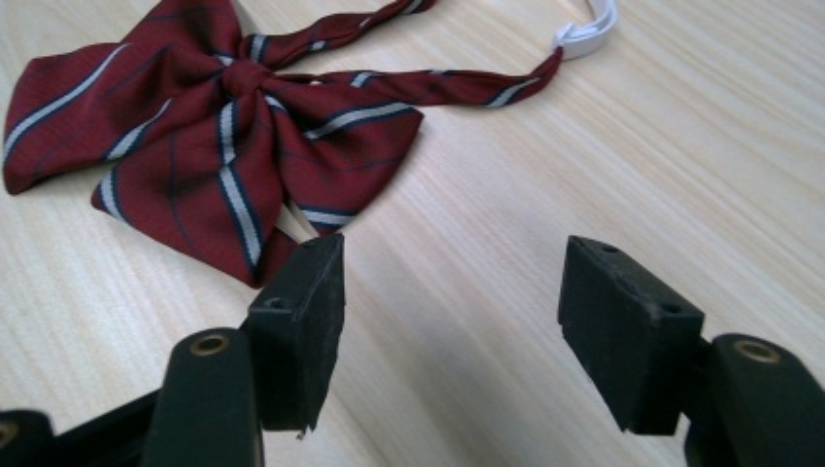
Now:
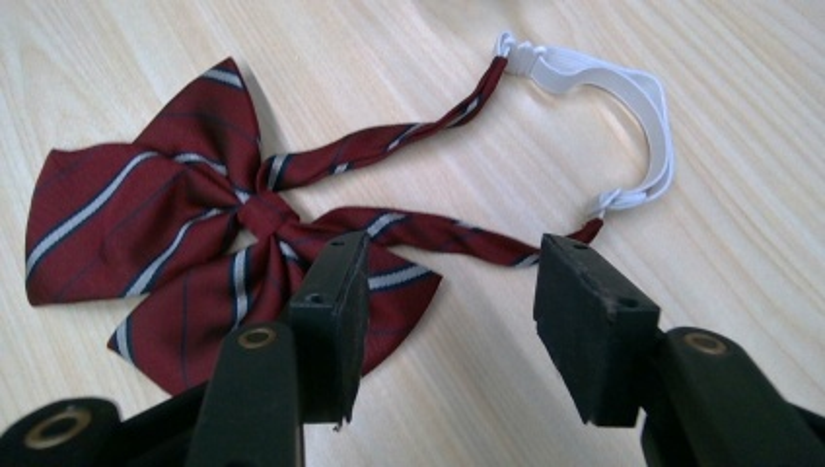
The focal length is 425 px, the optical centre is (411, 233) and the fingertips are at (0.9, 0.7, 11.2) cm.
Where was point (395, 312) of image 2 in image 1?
[382, 142]
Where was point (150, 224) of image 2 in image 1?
[134, 96]
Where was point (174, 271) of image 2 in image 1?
[159, 131]
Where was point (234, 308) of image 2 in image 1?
[222, 158]
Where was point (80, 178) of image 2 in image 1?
[64, 70]
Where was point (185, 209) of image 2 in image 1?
[170, 81]
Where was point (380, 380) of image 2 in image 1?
[376, 220]
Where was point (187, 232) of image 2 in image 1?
[172, 101]
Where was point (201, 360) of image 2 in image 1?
[190, 207]
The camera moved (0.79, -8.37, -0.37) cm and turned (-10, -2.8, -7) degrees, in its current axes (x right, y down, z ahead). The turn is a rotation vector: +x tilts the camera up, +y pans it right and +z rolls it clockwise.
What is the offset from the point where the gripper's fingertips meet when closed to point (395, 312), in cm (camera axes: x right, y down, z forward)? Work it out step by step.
Same point in image 1: (382, 142)
Lens distortion: small
With the camera's turn undone = (382, 142) rotated by (10, 2.8, 7) degrees = (418, 59)
Disparity in y = 59 − 312 = -253 px
Pixels from centre = 59 − 233 = -174 px
Depth = (focal length × move down − pixels from centre × move ahead) ÷ disparity = (425 × (-8.37) − (-174) × (-0.37)) ÷ (-253) = (-3557.25 − 64.38) ÷ (-253) = -3621.63 ÷ (-253) = 14.3 cm
Right of the camera = (x − centre x) × depth ÷ focal length = (395 − 411) × 14.3 ÷ 425 = -0.5 cm
Down from the camera = (y − centre y) × depth ÷ focal length = (312 − 233) × 14.3 ÷ 425 = 2.7 cm
Offset = (right, down, depth) − fingertips = (-0.5, 2.7, 14.3) − (0.9, 0.7, 11.2) = (-1.4, 2.0, 3.1) cm
Between the fingers? no
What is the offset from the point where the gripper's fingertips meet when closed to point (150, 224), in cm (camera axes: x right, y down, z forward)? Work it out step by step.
Same point in image 1: (134, 96)
Lens distortion: small
With the camera's turn undone = (134, 96) rotated by (10, 2.8, 7) degrees = (166, -20)
Disparity in y = -20 − 224 = -244 px
Pixels from centre = -20 − 233 = -253 px
Depth = (focal length × move down − pixels from centre × move ahead) ÷ disparity = (425 × (-8.37) − (-253) × (-0.37)) ÷ (-244) = (-3557.25 − 93.61) ÷ (-244) = -3650.86 ÷ (-244) = 15.0 cm
Right of the camera = (x − centre x) × depth ÷ focal length = (150 − 411) × 15.0 ÷ 425 = -9.2 cm
Down from the camera = (y − centre y) × depth ÷ focal length = (224 − 233) × 15.0 ÷ 425 = -0.3 cm
Offset = (right, down, depth) − fingertips = (-9.2, -0.3, 15.0) − (0.9, 0.7, 11.2) = (-10.1, -1.0, 3.8) cm
Between the fingers? no
